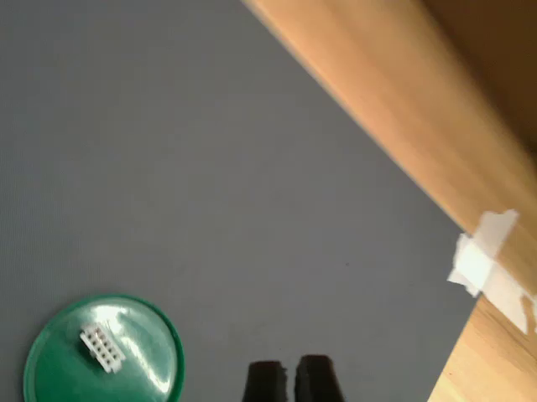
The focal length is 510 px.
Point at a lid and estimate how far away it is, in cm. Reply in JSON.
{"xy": [148, 373], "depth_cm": 30.3}
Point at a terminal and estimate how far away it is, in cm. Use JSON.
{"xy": [101, 348], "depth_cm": 29.5}
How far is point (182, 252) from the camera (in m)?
0.329
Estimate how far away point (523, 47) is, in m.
0.433
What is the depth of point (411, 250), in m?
0.402
